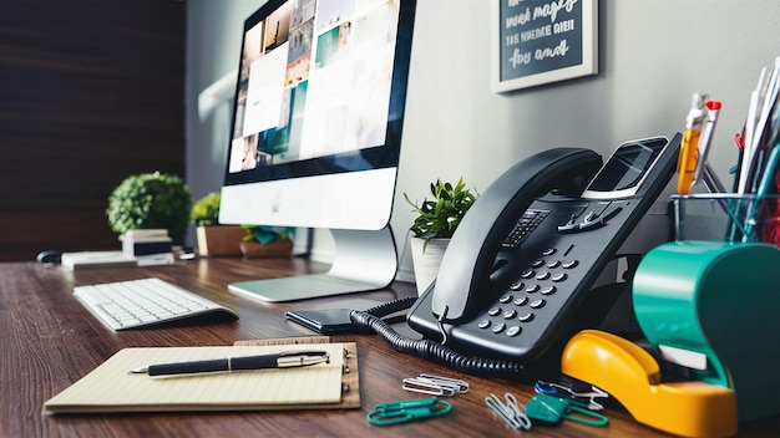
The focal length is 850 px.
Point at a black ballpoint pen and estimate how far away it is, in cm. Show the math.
Pixel: (239, 363)
Edges: (130, 371), (329, 356)
Size in pixels = √((329 − 130)² + (371 − 356)²) = 200 px
Physical size ≈ 13.8 cm
Distance from the camera = focal length × physical size / size in pixels = 850 × 13.8 / 200 = 58.6 cm
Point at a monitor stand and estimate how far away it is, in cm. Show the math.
Pixel: (343, 274)
Edges: (232, 291), (395, 250)
Size in pixels = √((395 − 232)² + (291 − 250)²) = 168 px
Physical size ≈ 20.7 cm
Distance from the camera = focal length × physical size / size in pixels = 850 × 20.7 / 168 = 104.7 cm
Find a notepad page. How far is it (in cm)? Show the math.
Pixel: (203, 386)
Edges: (44, 406), (340, 376)
Size in pixels = √((340 − 44)² + (406 − 376)²) = 298 px
Physical size ≈ 19.5 cm
Distance from the camera = focal length × physical size / size in pixels = 850 × 19.5 / 298 = 55.6 cm
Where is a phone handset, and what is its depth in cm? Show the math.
Pixel: (500, 223)
Edges: (431, 309), (568, 148)
Size in pixels = √((568 − 431)² + (309 − 148)²) = 211 px
Physical size ≈ 16.0 cm
Distance from the camera = focal length × physical size / size in pixels = 850 × 16.0 / 211 = 64.5 cm
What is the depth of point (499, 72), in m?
0.989
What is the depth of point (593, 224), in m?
0.610
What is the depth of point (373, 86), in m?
0.905
